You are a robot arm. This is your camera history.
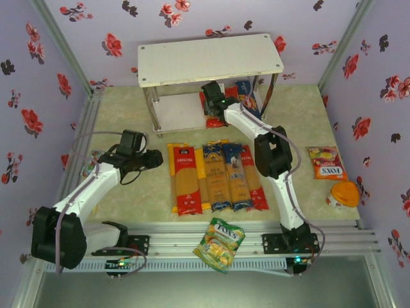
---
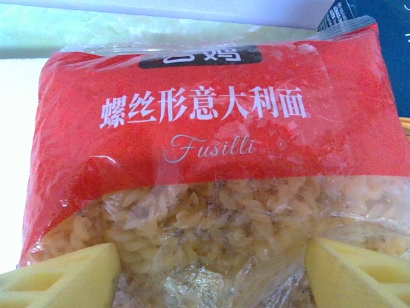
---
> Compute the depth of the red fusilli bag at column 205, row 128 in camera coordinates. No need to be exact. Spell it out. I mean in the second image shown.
Three inches.
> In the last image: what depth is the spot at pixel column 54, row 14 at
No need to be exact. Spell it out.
Nine inches.
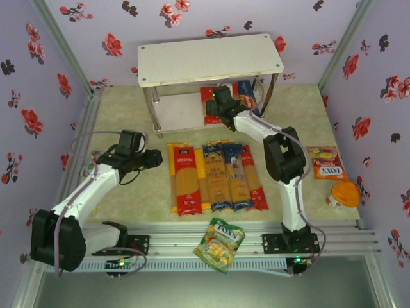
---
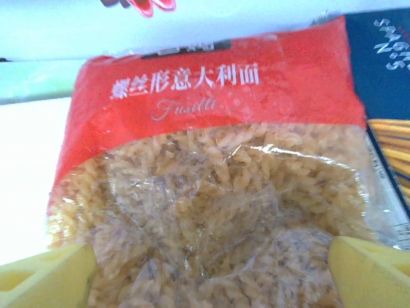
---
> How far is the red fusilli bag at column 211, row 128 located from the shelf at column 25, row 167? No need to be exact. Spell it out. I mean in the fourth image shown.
Five inches.
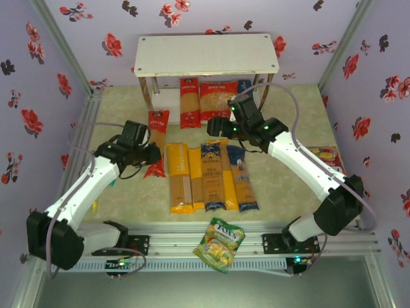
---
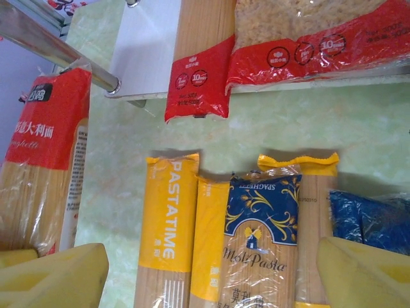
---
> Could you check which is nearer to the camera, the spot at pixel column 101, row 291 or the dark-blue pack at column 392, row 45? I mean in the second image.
The spot at pixel column 101, row 291.
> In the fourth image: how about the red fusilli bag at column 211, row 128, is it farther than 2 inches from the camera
Yes.
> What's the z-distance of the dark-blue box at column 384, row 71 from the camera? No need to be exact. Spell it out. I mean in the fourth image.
Six inches.
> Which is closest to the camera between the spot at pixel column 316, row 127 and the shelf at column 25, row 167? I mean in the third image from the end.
The spot at pixel column 316, row 127.
